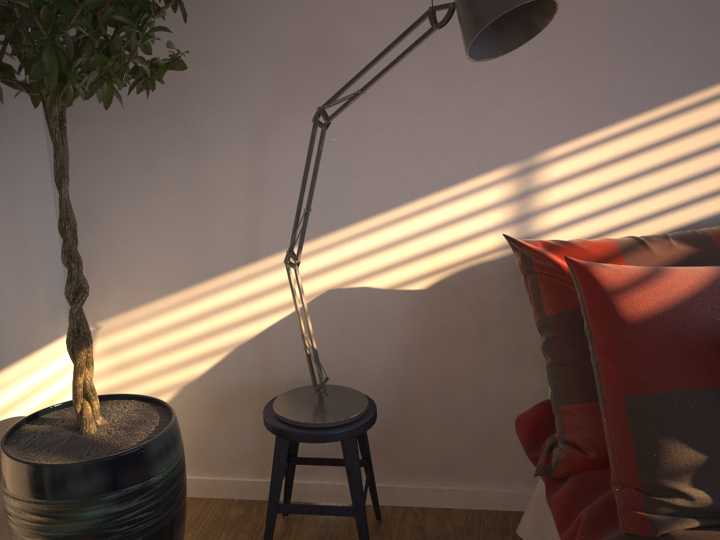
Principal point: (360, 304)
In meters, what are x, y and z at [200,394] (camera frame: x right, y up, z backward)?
(-0.55, -0.31, -2.16)

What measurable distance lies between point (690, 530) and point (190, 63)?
70.0 inches

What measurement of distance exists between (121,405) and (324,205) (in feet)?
2.75

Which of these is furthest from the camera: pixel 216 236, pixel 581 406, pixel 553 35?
pixel 216 236

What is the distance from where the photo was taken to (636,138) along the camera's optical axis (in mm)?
1824

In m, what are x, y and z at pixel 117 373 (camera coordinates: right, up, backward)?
(-0.85, -0.24, -2.17)

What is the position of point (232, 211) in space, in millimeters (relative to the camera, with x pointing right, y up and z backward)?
(-407, 297, -1986)

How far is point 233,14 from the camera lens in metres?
1.84

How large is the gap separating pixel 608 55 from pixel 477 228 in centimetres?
61

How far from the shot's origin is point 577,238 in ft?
6.27

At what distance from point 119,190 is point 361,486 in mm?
1199

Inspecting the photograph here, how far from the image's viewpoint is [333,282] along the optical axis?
2.02 meters

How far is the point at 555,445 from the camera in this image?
1.67 metres

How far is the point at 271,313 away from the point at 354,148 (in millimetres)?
598

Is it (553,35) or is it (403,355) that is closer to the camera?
(553,35)

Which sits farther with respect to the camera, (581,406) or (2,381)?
(2,381)

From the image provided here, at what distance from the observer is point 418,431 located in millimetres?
2121

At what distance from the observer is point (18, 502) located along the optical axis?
1.43m

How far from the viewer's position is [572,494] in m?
1.51

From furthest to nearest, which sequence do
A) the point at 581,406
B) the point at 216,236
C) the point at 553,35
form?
1. the point at 216,236
2. the point at 553,35
3. the point at 581,406

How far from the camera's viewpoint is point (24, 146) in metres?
1.87

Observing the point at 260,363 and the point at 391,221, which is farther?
the point at 260,363

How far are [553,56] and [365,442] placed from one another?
4.22 ft
